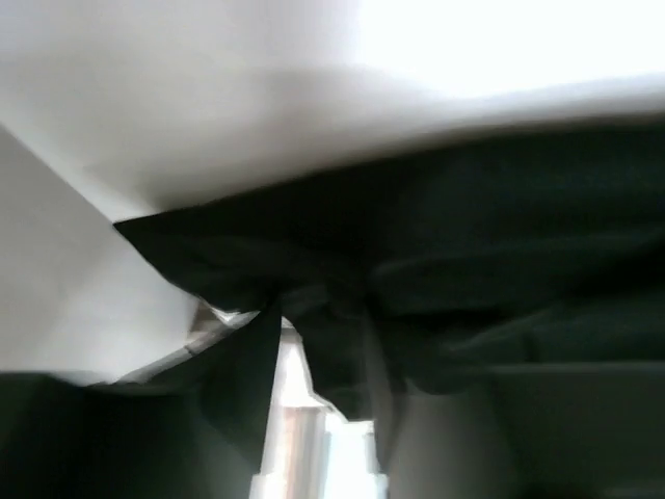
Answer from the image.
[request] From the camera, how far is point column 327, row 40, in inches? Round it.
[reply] about 3 inches
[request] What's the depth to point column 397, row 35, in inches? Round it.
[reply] about 3 inches
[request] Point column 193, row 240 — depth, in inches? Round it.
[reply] about 5 inches
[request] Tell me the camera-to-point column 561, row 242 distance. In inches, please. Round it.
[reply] about 4 inches
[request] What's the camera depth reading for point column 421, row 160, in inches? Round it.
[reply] about 4 inches
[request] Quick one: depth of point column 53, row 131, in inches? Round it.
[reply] about 4 inches
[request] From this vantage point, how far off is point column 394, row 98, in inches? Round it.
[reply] about 3 inches
